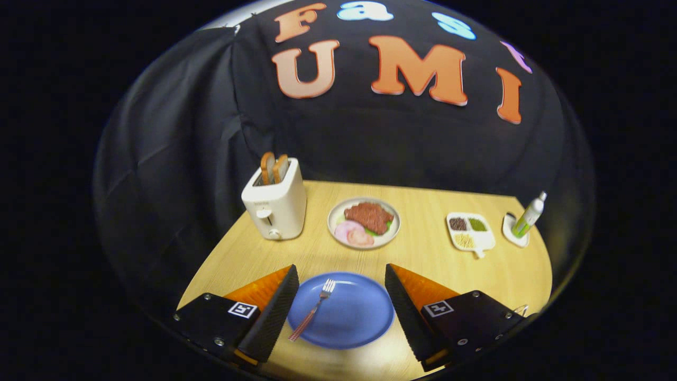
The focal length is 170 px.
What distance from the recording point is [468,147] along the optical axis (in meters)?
0.528

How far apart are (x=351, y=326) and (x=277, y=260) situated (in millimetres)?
252

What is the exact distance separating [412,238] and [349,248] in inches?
6.76

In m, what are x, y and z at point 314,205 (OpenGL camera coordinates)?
(-0.095, -0.029, -0.578)

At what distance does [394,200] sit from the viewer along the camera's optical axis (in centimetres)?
57.9

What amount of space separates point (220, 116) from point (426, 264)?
39.93 inches

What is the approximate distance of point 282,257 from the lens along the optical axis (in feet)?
1.285

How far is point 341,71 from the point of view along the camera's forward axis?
0.473 metres

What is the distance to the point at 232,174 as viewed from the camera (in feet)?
2.400

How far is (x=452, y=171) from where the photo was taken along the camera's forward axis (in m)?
0.614

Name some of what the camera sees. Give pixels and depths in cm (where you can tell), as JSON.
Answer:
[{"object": "wooden table", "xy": [423, 254], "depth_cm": 37.6}, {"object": "blue plate", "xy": [355, 313], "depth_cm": 25.8}, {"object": "fork", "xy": [313, 309], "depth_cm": 26.5}, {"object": "white toaster", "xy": [275, 206], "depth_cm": 35.9}, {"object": "white divided dish", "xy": [469, 231], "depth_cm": 40.0}, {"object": "green-and-white bottle", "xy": [529, 214]}]

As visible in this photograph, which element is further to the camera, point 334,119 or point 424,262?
point 334,119

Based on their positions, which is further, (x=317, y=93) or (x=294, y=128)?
(x=294, y=128)

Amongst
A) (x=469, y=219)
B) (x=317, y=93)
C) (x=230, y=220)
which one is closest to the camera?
(x=469, y=219)

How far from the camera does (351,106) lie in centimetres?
56.8

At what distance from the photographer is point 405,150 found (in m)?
0.628

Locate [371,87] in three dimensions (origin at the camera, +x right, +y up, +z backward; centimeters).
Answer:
(10.1, 45.4, -49.6)

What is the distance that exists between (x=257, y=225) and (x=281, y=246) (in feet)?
0.299
